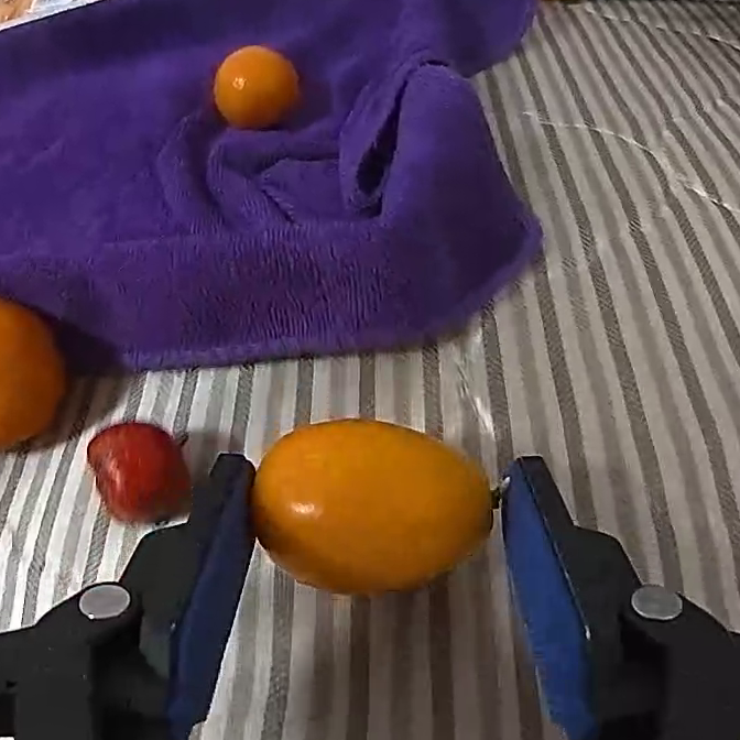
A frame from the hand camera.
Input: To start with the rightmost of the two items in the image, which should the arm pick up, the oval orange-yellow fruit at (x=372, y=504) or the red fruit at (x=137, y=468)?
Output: The oval orange-yellow fruit
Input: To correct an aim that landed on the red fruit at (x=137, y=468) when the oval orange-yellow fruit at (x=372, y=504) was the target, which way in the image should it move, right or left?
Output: Right
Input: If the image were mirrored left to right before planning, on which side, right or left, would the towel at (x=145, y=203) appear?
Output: Right
